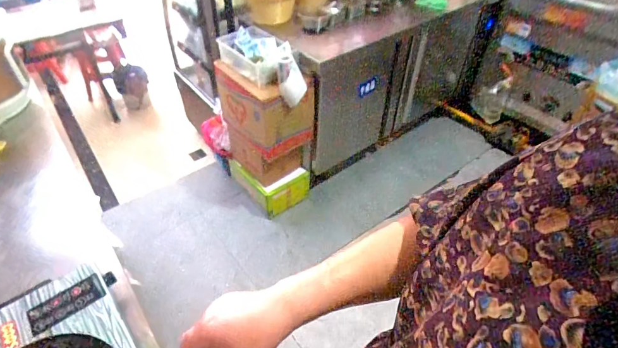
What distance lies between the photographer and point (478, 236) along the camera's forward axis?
280mm

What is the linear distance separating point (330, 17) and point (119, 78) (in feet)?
4.533

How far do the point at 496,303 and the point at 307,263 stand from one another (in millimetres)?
1523

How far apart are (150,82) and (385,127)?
58.14 inches

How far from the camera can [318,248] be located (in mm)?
1743

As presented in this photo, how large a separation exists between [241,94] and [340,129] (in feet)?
1.706

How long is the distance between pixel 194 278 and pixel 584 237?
1.516 m

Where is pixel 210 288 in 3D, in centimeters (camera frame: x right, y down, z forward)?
(-41.4, 47.8, 150.5)

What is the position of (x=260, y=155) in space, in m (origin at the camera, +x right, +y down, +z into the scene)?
(-0.228, -0.082, 1.670)

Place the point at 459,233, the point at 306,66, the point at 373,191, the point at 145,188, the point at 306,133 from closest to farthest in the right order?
the point at 459,233 < the point at 306,66 < the point at 306,133 < the point at 373,191 < the point at 145,188

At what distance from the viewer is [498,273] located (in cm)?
22.9

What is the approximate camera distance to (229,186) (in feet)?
5.845

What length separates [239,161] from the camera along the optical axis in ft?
5.591

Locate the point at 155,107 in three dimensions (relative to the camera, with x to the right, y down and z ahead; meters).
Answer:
(-0.964, -0.414, 2.250)

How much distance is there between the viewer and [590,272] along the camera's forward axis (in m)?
0.194

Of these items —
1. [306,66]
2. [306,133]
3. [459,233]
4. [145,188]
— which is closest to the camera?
[459,233]

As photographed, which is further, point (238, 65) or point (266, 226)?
point (266, 226)

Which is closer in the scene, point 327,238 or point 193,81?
point 327,238

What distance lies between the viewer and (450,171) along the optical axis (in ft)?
6.214

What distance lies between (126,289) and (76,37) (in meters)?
2.219

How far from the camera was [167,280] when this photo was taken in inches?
57.88

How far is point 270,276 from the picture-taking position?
1598 mm

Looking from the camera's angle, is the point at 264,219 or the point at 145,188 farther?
the point at 145,188
